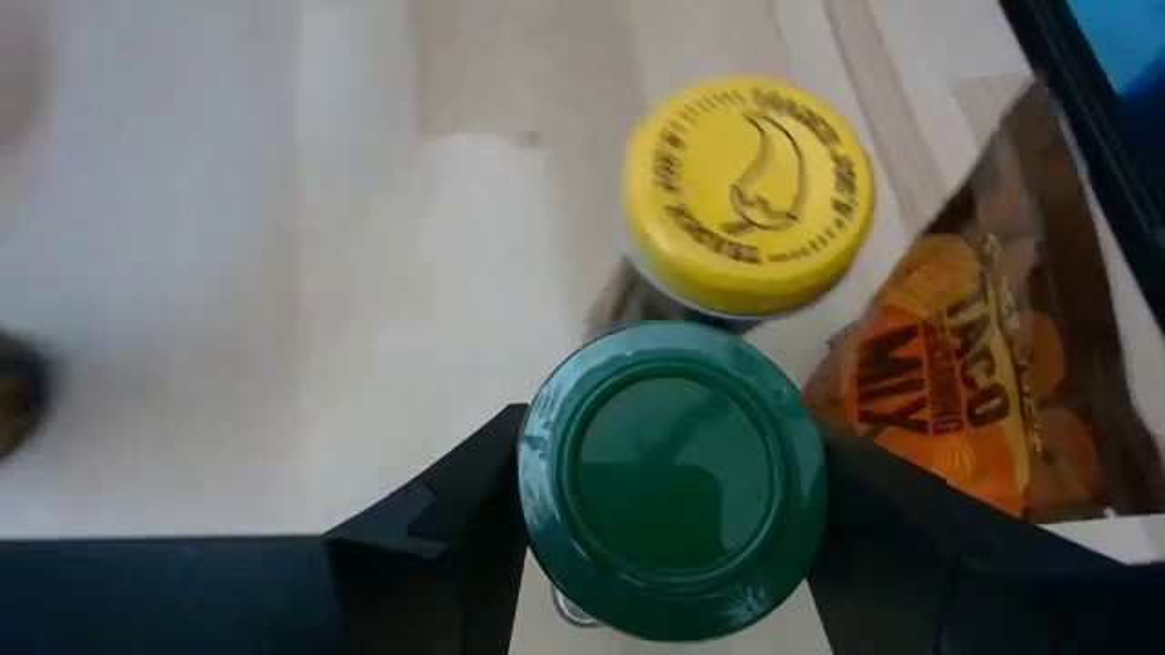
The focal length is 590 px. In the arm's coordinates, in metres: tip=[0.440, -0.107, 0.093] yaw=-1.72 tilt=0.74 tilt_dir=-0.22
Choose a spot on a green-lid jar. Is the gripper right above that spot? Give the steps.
Green-lid jar: pixel (672, 477)
Spot straight below the gripper: (642, 436)
Gap right in the picture ≈ 0.001 m
Gap up in the picture ≈ -0.012 m
Picture right, in the arm's axes = (cos(yaw), sin(yaw)) = (cos(-1.72), sin(-1.72)) = (-0.149, -0.989)
Picture up, in the arm's axes = (-sin(yaw), cos(yaw)) = (0.989, -0.149)
Move = gap right · picture right + gap up · picture up = 0.001 · (-0.149, -0.989) + (-0.012) · (0.989, -0.149) = (-0.012, 0.001) m
Goal = tip + move = (0.440, -0.107) + (-0.012, 0.001) = (0.428, -0.106) m
Distance to move = √((-0.012)² + 0.001²) = 0.012 m
Lined up (within 0.02 m)? 0.012 < 0.02, so yes
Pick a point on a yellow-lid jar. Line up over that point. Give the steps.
Yellow-lid jar: pixel (747, 191)
Spot straight below the gripper: (642, 436)
Gap right in the picture ≈ 0.019 m
Gap up in the picture ≈ 0.041 m
Picture right, in the arm's axes = (cos(yaw), sin(yaw)) = (cos(-1.72), sin(-1.72)) = (-0.149, -0.989)
Picture up, in the arm's axes = (-sin(yaw), cos(yaw)) = (0.989, -0.149)
Move = gap right · picture right + gap up · picture up = 0.019 · (-0.149, -0.989) + 0.041 · (0.989, -0.149) = (0.038, -0.025) m
Goal = tip + move = (0.440, -0.107) + (0.038, -0.025) = (0.478, -0.132) m
Distance to move = √(0.038² + (-0.025)²) = 0.045 m
Lined up to begin with (within 0.02 m)? 0.045 ≥ 0.02, so no
